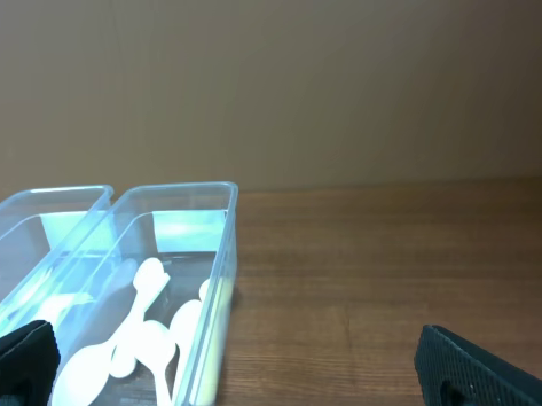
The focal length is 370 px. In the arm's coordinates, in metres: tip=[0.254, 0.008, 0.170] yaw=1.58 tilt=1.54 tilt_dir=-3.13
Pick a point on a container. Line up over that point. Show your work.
Container: pixel (12, 247)
Going straight down, the gripper lands: below the image
Offset right in the image ≈ -0.277 m
Offset up in the image ≈ 0.293 m
Image right, in the arm's axes = (cos(yaw), sin(yaw)) = (cos(1.58), sin(1.58)) = (-0.009, 1.000)
Image up, in the arm's axes = (-sin(yaw), cos(yaw)) = (-1.000, -0.009)
Move = offset right × image right + offset up × image up = -0.277 × (-0.009, 1.000) + 0.293 × (-1.000, -0.009) = (-0.291, -0.280) m
New position = tip + move = (0.254, 0.008) + (-0.291, -0.280) = (-0.037, -0.272) m
Length of the move = √((-0.291)² + (-0.280)²) = 0.404 m
Lined up before the move (within 0.02 m)? 0.404 ≥ 0.02, so no
